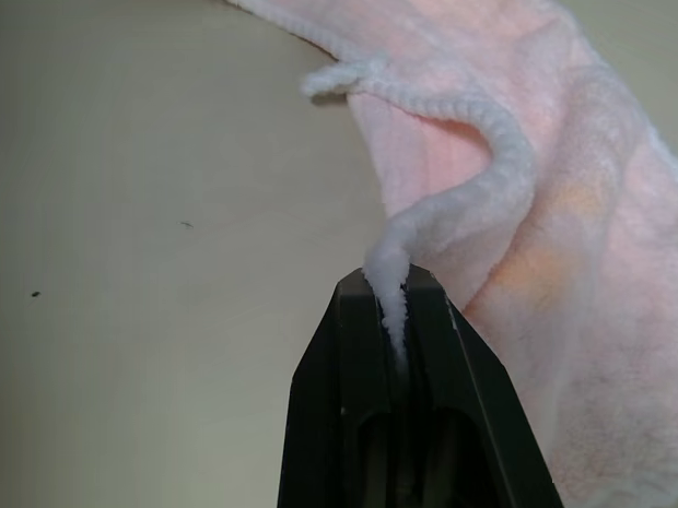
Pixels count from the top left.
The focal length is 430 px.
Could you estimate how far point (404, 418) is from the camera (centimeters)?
6.4 centimeters.

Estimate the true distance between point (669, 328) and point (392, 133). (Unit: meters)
0.116 meters.

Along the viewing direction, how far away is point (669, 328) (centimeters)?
13.3 centimeters.

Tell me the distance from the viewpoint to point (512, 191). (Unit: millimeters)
113 millimeters.

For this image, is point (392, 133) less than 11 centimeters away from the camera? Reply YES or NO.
NO.

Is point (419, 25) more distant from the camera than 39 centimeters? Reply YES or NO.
NO.

